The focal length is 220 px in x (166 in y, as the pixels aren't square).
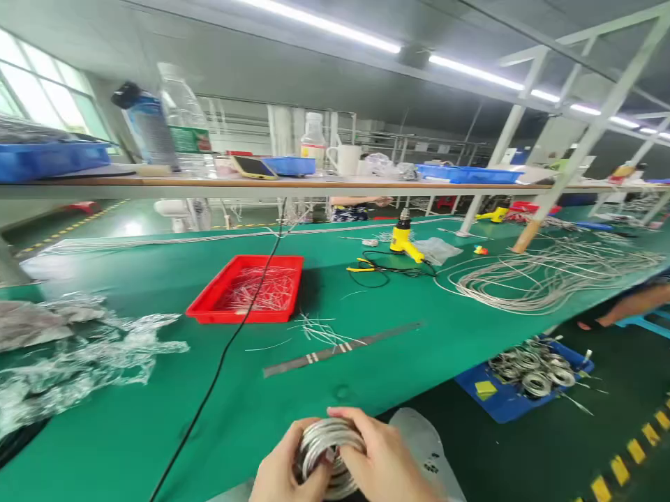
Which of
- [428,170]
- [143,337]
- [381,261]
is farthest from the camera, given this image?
[381,261]

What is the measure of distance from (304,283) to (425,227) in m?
1.081

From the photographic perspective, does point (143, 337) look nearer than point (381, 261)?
Yes

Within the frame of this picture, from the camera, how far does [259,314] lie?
1.963 ft

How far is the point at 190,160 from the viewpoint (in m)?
0.436

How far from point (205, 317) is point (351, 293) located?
0.411 meters

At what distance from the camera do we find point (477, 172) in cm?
77.0

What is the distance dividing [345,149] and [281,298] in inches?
26.71

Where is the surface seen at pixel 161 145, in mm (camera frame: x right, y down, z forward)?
(-354, -286, 476)

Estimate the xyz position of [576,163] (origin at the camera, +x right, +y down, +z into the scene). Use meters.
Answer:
(0.979, -0.469, 0.852)

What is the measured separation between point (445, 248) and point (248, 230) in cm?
112.7

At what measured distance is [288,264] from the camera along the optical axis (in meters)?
0.853

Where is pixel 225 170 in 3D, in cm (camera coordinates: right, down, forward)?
(-23.2, -22.7, 48.9)

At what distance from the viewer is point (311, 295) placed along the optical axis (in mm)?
743

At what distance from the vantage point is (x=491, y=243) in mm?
1306

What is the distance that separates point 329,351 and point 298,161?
605 millimetres

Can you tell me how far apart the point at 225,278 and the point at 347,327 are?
1.432 feet

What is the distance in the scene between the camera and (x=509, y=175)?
31.70 inches

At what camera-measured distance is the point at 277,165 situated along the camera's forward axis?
23.10 inches

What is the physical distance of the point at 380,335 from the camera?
0.559 metres

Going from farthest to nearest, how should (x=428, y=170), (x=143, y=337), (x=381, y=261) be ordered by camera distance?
(x=381, y=261), (x=428, y=170), (x=143, y=337)

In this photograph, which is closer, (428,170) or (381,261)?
(428,170)
